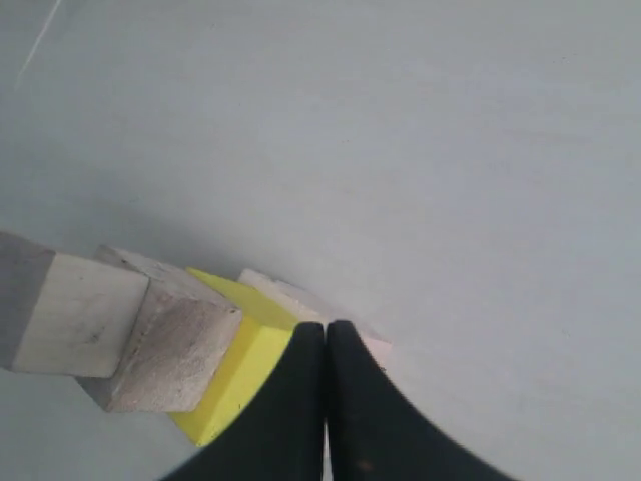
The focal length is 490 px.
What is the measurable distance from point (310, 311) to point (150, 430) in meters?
0.221

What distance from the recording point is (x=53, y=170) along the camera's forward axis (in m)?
0.599

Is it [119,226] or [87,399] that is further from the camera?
[119,226]

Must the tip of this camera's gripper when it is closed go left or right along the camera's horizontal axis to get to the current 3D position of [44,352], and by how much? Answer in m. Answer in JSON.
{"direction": "left", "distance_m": 0.089}

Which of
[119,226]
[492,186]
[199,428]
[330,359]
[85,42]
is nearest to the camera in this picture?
[330,359]

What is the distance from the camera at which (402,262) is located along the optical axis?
34.4 cm

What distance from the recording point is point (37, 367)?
158 millimetres

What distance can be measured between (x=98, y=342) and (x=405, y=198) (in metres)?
0.237

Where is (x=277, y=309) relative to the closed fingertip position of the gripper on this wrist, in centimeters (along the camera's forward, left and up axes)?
(15.2, 2.4, -1.5)

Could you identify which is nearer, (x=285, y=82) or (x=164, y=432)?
(x=164, y=432)

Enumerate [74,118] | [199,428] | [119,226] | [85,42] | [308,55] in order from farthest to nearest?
[85,42]
[74,118]
[119,226]
[308,55]
[199,428]

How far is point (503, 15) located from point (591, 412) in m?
0.272

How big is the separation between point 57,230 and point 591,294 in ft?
1.723

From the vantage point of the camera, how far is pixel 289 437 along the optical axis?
0.070 meters

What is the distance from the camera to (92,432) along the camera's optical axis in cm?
44.1

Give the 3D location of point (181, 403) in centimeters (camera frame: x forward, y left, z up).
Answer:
(21.2, 5.8, -7.8)

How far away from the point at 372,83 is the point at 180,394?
0.941 feet

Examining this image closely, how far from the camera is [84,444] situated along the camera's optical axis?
17.36 inches

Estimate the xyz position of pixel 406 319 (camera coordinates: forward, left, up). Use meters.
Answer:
(0.331, -0.059, -0.066)

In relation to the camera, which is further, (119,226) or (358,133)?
(119,226)

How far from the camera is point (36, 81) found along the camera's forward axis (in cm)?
68.4

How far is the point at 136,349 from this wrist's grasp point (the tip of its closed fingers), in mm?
95

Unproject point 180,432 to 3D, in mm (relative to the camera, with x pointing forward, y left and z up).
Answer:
(394, 109, -168)

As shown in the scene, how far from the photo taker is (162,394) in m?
0.201

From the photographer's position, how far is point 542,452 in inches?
10.68

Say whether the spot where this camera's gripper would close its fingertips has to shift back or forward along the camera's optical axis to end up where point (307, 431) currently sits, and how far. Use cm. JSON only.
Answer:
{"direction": "back", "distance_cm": 4.7}

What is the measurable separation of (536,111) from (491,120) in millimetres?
29
